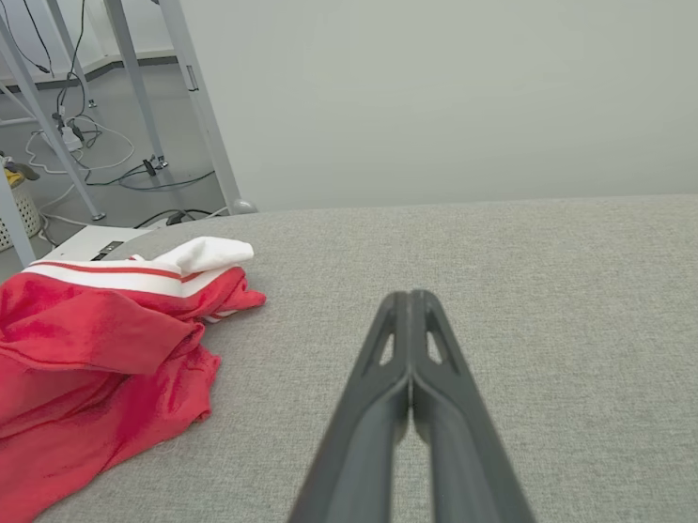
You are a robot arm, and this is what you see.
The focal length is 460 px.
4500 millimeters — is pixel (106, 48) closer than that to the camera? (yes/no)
Yes
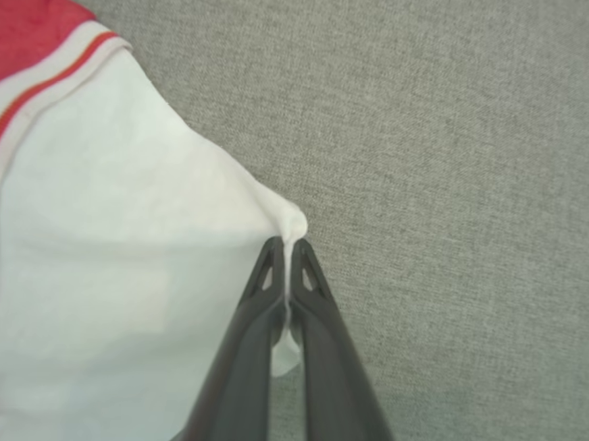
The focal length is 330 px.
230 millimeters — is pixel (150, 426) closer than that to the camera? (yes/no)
Yes
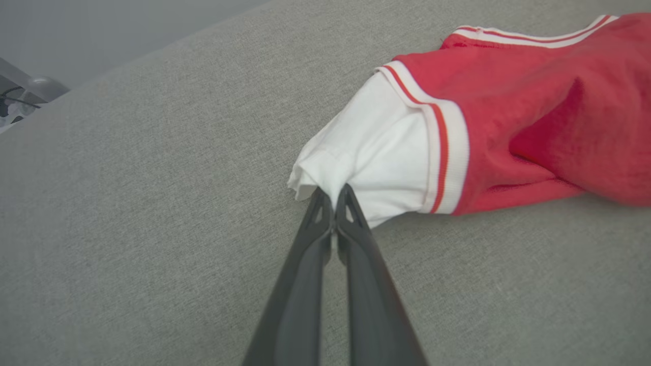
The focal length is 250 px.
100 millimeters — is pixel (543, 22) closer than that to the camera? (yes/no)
No
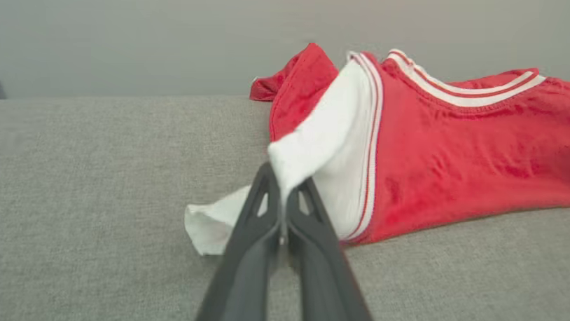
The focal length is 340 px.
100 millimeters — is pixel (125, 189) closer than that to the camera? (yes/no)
No
